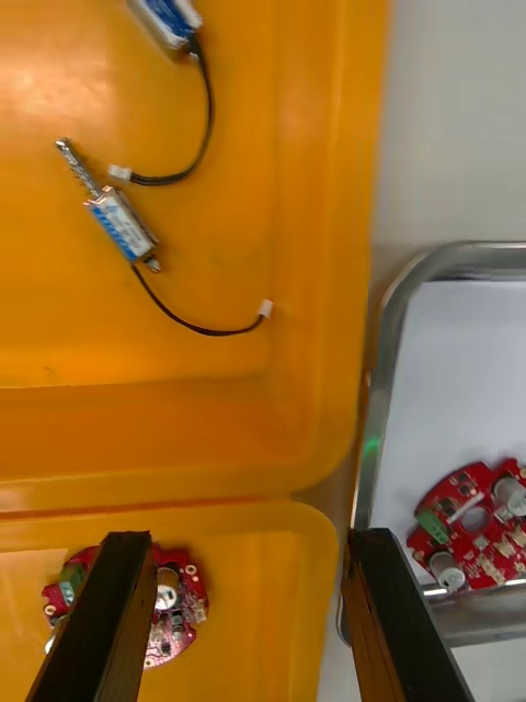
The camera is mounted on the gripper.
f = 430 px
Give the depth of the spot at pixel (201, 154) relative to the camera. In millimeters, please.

Maybe 181 mm.

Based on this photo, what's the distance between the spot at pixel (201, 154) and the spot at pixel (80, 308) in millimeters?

The distance is about 88 mm.

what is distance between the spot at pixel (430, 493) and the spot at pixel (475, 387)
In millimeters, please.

Somewhere around 72 mm.

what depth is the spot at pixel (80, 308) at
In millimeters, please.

About 200 mm from the camera.

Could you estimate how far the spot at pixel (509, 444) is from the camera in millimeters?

261 mm or so.

